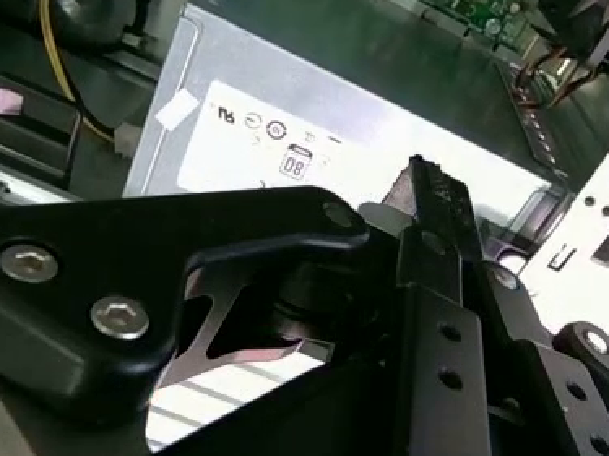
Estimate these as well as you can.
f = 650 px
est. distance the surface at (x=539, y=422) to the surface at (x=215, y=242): 5.4 cm.
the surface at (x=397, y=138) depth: 21.4 cm.
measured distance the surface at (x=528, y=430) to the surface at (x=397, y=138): 13.8 cm.
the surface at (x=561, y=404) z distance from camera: 8.6 cm.
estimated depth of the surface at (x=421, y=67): 25.9 cm.
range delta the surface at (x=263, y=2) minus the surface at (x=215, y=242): 13.9 cm.
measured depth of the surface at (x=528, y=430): 8.9 cm.
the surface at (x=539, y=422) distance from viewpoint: 8.7 cm.
